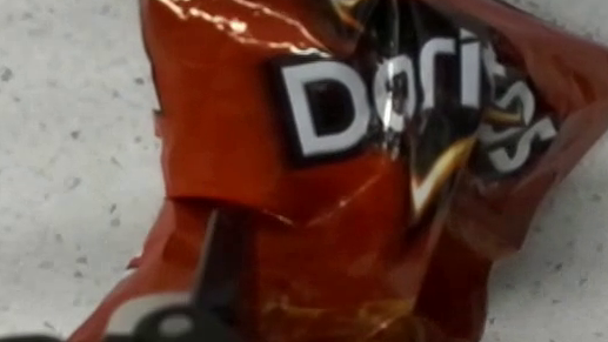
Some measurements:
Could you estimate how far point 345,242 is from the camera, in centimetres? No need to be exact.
I'd estimate 18 centimetres.
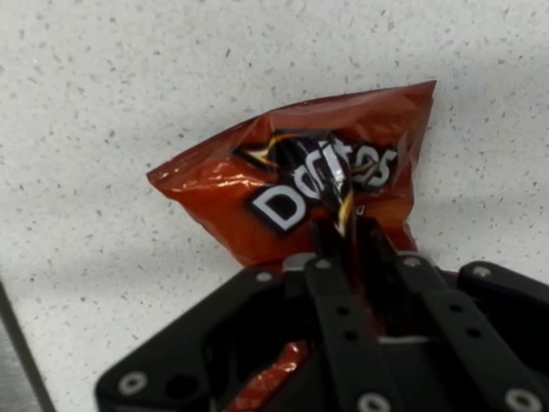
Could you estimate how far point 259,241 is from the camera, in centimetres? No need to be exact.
I'd estimate 16 centimetres.
